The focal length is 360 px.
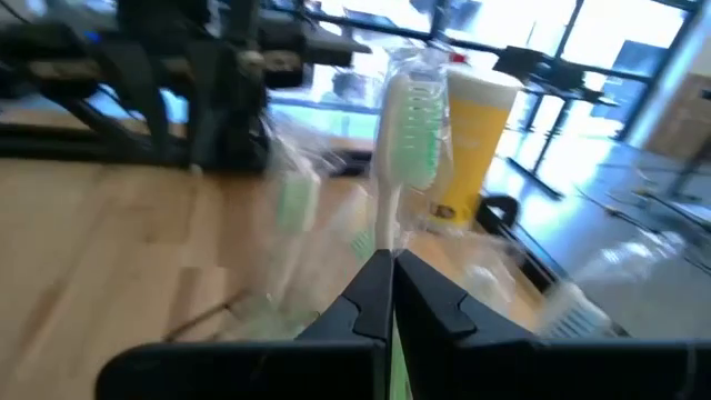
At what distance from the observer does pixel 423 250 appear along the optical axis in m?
0.460

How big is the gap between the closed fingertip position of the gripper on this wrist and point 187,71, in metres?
0.213

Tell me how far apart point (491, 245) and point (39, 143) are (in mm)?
630

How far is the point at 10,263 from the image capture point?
1.053ft

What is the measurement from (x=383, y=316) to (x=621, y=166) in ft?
14.705

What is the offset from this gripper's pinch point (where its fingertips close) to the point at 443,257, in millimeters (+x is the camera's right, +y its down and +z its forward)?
(95, 55, 345)

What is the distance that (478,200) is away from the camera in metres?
0.498

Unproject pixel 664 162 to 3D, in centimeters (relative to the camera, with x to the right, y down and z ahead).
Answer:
(326.9, -39.4, 380.4)

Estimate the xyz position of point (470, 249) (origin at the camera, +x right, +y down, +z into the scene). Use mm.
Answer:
(147, 67, 480)

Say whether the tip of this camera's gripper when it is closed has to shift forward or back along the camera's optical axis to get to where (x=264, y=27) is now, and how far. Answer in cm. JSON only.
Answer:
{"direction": "forward", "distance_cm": 14.9}

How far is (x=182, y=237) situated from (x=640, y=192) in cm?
379.4

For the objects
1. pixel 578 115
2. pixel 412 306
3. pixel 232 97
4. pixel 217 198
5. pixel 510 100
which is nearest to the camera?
pixel 412 306

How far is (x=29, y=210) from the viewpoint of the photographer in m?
0.386

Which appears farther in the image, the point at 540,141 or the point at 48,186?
the point at 540,141

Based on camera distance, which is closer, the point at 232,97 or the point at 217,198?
the point at 232,97

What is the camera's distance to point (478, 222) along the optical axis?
54.4 cm

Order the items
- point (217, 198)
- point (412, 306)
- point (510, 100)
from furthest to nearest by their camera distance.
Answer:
point (217, 198) → point (510, 100) → point (412, 306)

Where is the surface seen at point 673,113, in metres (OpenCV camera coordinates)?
(3.339, -0.912, 3.776)

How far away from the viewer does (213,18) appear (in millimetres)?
251

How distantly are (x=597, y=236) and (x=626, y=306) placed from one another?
714 millimetres

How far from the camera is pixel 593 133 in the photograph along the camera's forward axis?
4.050 meters

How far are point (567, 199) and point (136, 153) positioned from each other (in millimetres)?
2996

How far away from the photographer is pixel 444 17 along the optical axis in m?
3.093

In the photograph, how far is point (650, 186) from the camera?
3251mm

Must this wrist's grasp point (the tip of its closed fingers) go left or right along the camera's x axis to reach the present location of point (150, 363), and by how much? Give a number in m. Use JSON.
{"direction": "left", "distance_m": 0.031}

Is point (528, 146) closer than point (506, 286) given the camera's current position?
No

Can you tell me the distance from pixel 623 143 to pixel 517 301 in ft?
15.666
